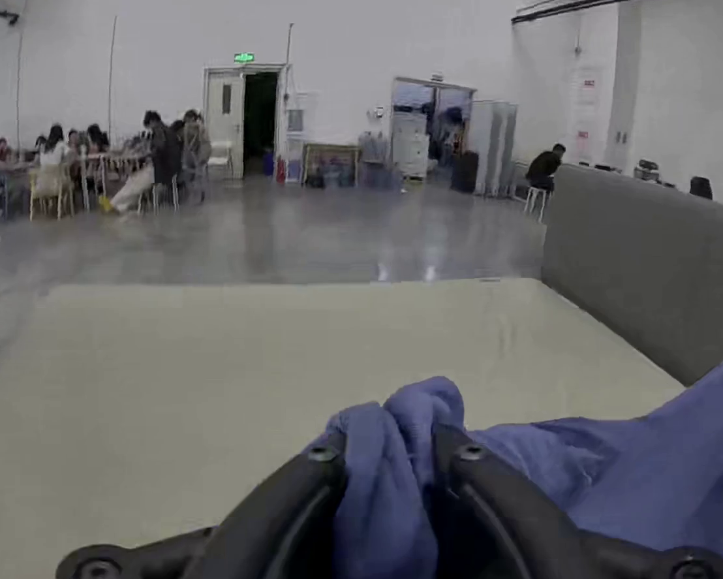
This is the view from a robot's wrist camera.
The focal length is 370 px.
> What's the camera's distance to the spot at pixel [73, 175] in m? Reply in plain English.
The scene depth at the spot at pixel [73, 175] is 4.10 m.
> Would you say the spot at pixel [410, 84] or the spot at pixel [679, 389] is farther from the camera? Reply in plain English.
Between the spot at pixel [410, 84] and the spot at pixel [679, 389], the object deeper in the scene is the spot at pixel [410, 84].
> how far apart the spot at pixel [73, 175] and the spot at pixel [346, 103]
In m, please. Reply in plain English.
The estimated distance from the spot at pixel [346, 103] to the spot at pixel [73, 175] is 4.76 m.
> Looking at this photo, is the spot at pixel [212, 232] farther from the camera than the spot at pixel [303, 185]?
no
> How far away does the spot at pixel [504, 117] sit from the point where this was shot in m? Reply in plain English.
The camera is separated from the spot at pixel [504, 117] by 5.87 m.
> camera to the spot at pixel [346, 103] distance pls
In m, please. Reply in plain English.
Relative to the camera, the spot at pixel [346, 103] sits at a depth of 6.26 m.
> Find the real distance, not the image one, between the spot at pixel [212, 232] and the spot at pixel [504, 117]. In m, please. Reply in plain English.
The segment joining the spot at pixel [212, 232] and the spot at pixel [504, 117] has a length of 5.29 m.
